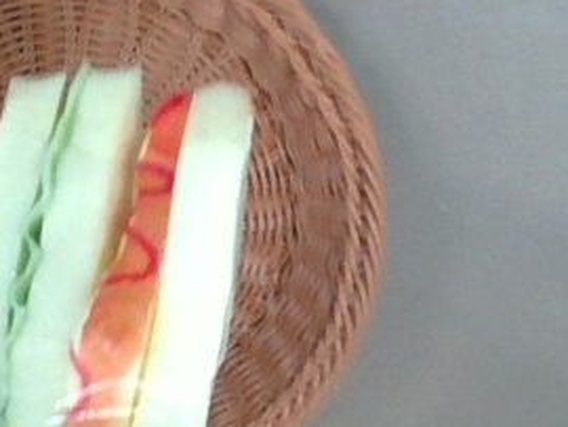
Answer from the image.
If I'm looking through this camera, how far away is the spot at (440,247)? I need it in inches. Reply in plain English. Roughly 17 inches from the viewpoint.
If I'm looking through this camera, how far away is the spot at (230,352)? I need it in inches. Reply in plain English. Roughly 17 inches from the viewpoint.
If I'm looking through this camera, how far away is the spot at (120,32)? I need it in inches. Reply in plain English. Roughly 15 inches from the viewpoint.
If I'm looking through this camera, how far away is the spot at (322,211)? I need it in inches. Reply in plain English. Roughly 15 inches from the viewpoint.
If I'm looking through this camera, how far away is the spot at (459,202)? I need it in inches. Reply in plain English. Roughly 16 inches from the viewpoint.
